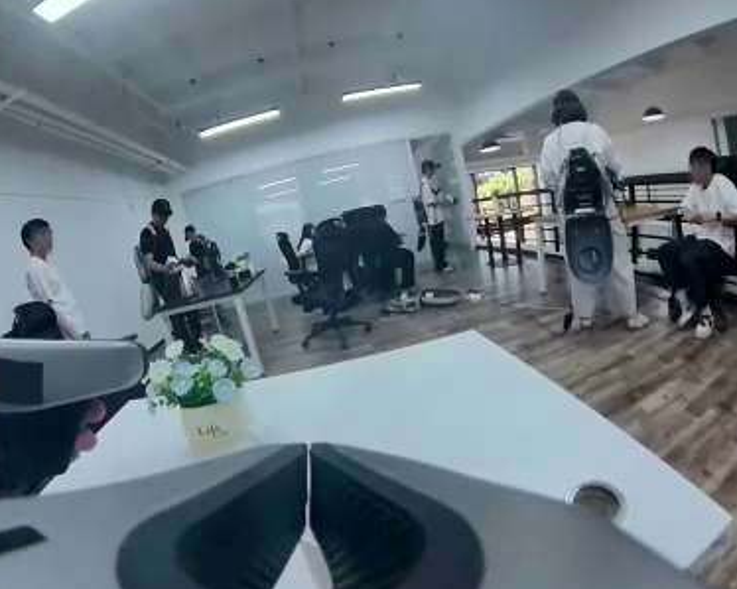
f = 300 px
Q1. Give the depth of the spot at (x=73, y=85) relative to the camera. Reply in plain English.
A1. 185.7 cm.

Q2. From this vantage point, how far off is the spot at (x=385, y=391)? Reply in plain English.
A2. Close to 54.8 cm.

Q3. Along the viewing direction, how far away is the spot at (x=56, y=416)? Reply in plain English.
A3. Approximately 9.6 cm.

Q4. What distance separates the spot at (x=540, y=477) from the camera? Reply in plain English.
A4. The depth is 30.9 cm.

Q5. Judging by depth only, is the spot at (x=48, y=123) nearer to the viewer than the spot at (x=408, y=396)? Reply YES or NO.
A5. NO

